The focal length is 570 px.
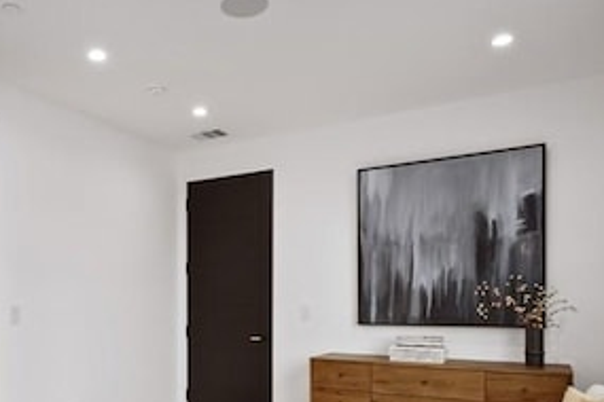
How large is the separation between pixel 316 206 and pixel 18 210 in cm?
238

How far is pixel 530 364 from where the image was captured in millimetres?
3899

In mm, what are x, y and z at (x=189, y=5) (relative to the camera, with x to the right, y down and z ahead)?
(-567, -929, 2868)

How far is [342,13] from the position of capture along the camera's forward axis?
3.12 m

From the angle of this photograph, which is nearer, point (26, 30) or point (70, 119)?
point (26, 30)

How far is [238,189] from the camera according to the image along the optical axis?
5155 mm

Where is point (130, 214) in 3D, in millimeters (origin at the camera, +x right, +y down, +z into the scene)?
(-1461, 110, 4682)

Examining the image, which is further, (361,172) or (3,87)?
(361,172)

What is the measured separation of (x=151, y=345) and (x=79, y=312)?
964 mm

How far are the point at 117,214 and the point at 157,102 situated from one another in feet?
3.33

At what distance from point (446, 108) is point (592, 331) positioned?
1.79 m

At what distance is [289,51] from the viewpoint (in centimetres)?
349

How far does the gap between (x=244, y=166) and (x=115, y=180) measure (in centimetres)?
118

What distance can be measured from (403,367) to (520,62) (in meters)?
1.99

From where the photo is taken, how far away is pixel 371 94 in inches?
169

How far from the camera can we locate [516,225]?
14.2ft

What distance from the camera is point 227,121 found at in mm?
4668

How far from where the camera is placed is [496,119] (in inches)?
177

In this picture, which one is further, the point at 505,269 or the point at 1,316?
the point at 505,269

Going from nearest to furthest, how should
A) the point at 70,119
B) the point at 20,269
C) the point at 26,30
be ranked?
1. the point at 26,30
2. the point at 20,269
3. the point at 70,119

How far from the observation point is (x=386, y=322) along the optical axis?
4484 millimetres

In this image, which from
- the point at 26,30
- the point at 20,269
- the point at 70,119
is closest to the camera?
the point at 26,30

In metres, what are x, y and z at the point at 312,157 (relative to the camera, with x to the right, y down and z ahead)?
(0.04, -0.33, 4.96)
